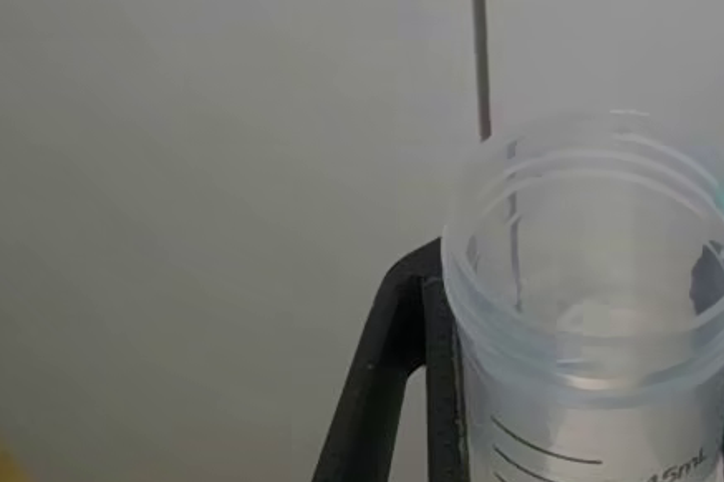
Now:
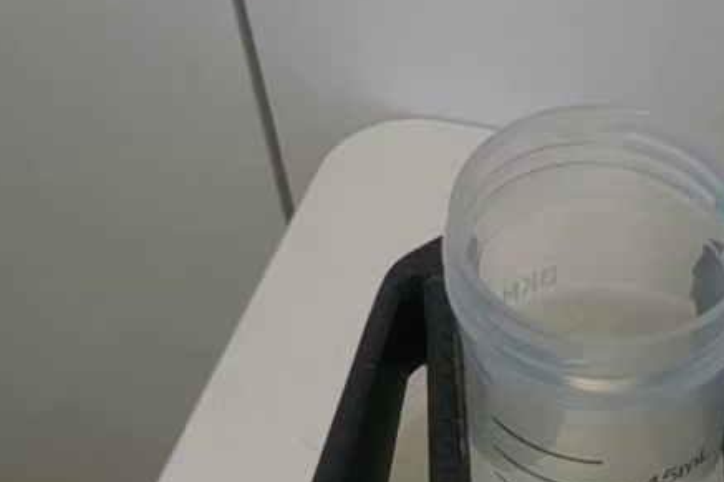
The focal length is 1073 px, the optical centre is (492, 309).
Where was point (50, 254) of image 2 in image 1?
[269, 344]
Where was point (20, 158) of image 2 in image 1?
[262, 268]
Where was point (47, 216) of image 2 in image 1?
[274, 315]
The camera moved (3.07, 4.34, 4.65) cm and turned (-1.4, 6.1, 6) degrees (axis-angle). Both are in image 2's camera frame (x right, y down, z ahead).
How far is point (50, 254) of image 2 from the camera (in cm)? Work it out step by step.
In image 1: (269, 344)
Lens distortion: small
Corrected for the turn = (269, 344) rotated by (1.4, -6.1, -6) degrees = (151, 348)
Shift in x = 151 - 50 = 101 px
Pixels from centre = 151 - 492 = -341 px
Depth = (focal length × move right - pixels from centre × move ahead) / shift = (1073 × 3.07 - (-341) × 4.65) / 101 = (3294.11 - (-1585.65)) / 101 = 4879.76 / 101 = 48.3 cm
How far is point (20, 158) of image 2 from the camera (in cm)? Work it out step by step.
In image 1: (262, 268)
Lens distortion: small
Corrected for the turn = (262, 268) rotated by (1.4, -6.1, -6) degrees = (135, 271)
Shift in x = 135 - 20 = 115 px
Pixels from centre = 135 - 492 = -357 px
Depth = (focal length × move right - pixels from centre × move ahead) / shift = (1073 × 3.07 - (-357) × 4.65) / 115 = (3294.11 - (-1660.05)) / 115 = 4954.16 / 115 = 43.1 cm
